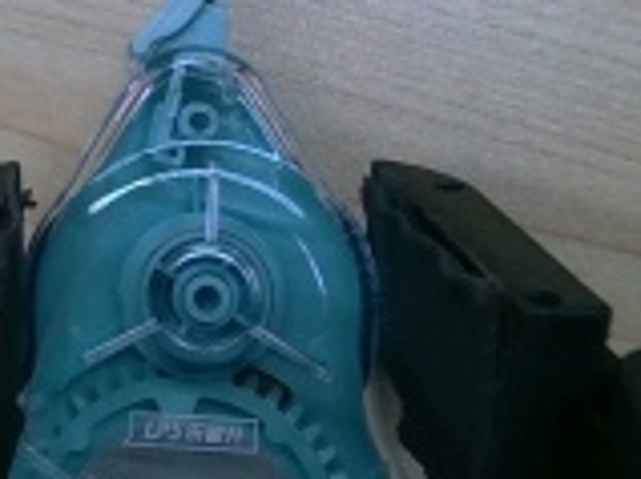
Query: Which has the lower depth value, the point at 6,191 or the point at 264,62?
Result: The point at 6,191.
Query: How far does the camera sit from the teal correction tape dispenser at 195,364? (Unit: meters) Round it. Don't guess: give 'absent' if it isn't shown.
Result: Roughly 0.08 metres.
